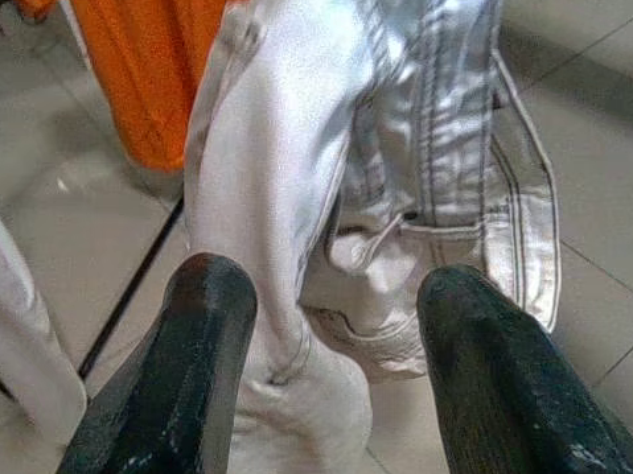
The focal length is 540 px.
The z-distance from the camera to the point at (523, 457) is 6.2 cm.
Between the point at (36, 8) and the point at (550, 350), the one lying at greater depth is the point at (36, 8).
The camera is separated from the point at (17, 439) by 86.0 cm.
